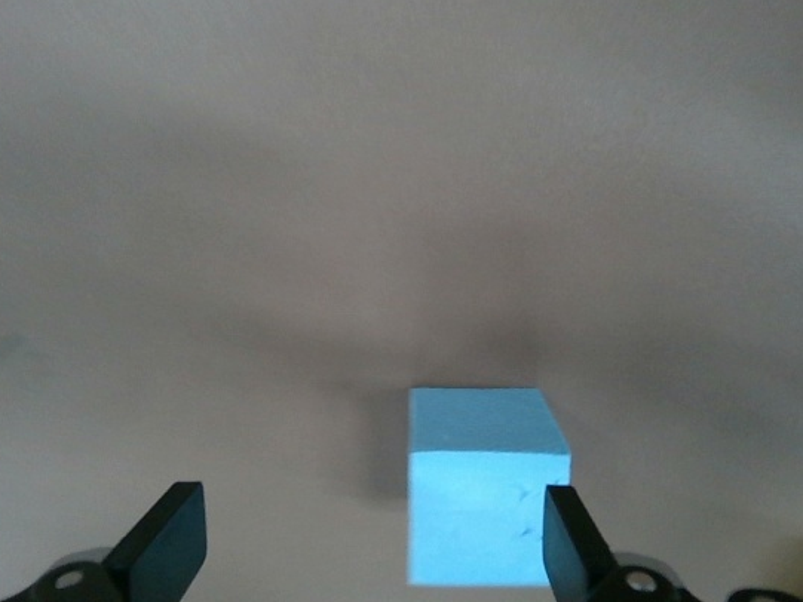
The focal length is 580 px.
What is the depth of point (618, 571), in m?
0.11
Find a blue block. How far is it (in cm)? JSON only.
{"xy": [486, 448], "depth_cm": 20.2}
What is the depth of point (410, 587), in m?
0.29
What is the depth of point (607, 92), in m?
0.23
